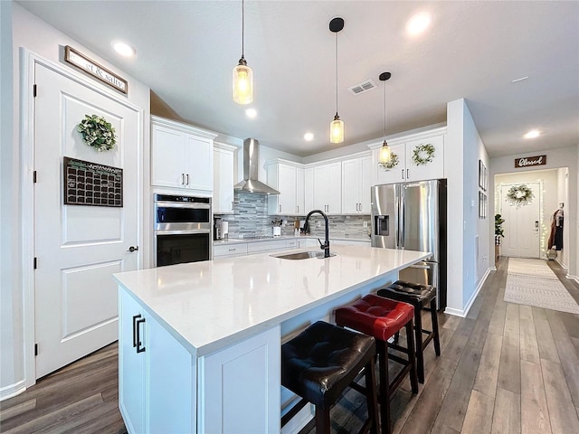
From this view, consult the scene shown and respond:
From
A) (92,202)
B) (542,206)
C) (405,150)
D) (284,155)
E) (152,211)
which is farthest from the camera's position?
(542,206)

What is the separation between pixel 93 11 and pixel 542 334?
4.86 m

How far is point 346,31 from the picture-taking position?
6.05 feet

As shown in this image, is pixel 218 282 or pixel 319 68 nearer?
pixel 218 282

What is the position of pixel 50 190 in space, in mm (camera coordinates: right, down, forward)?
(-1844, -206, 1885)

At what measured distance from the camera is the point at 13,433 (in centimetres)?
137

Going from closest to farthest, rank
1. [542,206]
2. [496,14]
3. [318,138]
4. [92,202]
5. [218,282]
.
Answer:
[218,282] → [496,14] → [92,202] → [318,138] → [542,206]

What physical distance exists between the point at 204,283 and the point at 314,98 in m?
2.52

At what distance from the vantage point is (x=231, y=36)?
6.35ft

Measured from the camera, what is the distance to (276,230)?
15.5ft

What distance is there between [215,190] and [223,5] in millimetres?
2428

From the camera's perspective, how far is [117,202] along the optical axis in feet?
7.69

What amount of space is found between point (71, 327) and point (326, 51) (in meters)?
3.14

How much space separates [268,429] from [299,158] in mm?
5251

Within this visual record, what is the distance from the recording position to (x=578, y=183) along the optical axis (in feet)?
14.6

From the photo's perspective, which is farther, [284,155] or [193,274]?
[284,155]

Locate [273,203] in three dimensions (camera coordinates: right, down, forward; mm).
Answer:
(-308, -255, 4762)

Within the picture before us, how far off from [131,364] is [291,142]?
4.10 meters

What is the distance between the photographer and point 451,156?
9.94 feet

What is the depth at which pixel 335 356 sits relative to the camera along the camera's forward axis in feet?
3.52

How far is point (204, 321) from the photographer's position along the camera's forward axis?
0.76 metres

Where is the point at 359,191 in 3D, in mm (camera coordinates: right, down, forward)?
(1233, -453, 4301)

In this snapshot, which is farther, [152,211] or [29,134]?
[152,211]
